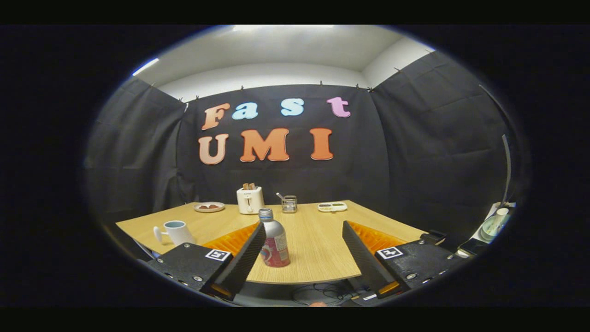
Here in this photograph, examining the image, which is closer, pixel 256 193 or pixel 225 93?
pixel 256 193

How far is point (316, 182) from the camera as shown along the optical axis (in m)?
1.016

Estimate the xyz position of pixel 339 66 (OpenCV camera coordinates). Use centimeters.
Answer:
(42.1, -127.3, 116.5)

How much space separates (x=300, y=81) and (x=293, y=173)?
0.936 meters

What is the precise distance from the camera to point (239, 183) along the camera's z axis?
1002 mm

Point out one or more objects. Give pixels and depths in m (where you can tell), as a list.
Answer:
- toaster (250, 198): 0.752 m
- bottle (274, 240): 0.255 m
- wooden table (318, 258): 0.321 m
- white mug (177, 231)
- flat divided dish (332, 207): 0.800 m
- small wire holder (289, 203)

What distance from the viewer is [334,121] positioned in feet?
3.318

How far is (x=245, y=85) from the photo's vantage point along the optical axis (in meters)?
1.065

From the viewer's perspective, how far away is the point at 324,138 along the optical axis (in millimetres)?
1012

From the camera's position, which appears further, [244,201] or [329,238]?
[244,201]

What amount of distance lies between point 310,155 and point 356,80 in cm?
102.3

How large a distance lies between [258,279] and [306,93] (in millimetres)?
1231

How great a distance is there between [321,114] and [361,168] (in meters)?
0.523

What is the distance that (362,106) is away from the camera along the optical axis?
3.278 ft

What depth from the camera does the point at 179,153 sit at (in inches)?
36.39

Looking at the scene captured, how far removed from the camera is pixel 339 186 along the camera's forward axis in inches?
40.11

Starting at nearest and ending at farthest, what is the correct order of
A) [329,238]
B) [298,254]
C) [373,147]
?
[298,254], [329,238], [373,147]

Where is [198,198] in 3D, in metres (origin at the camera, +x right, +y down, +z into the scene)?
(-0.803, 0.245, 0.989)
